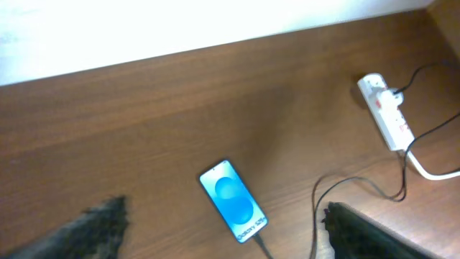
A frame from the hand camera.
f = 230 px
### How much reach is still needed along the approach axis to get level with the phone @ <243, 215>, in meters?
About 0.278 m.

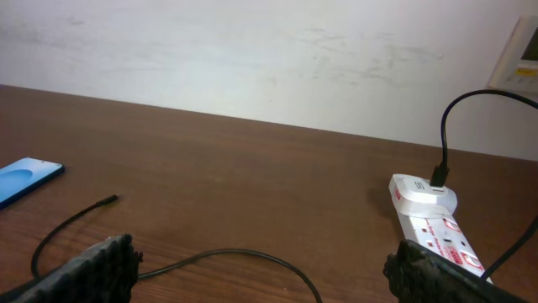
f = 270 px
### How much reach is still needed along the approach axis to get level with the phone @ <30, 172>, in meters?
About 0.266 m.

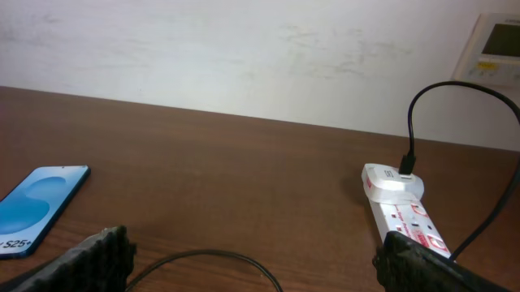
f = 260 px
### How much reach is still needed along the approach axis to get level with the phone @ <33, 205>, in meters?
About 0.186 m.

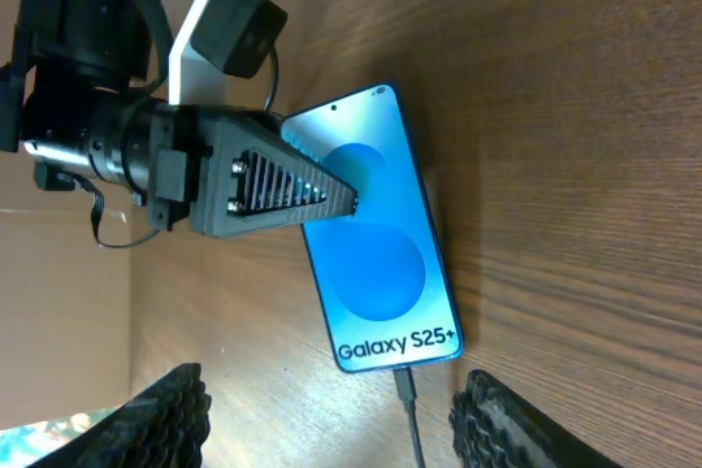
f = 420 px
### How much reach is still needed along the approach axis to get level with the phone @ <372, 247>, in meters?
About 0.142 m.

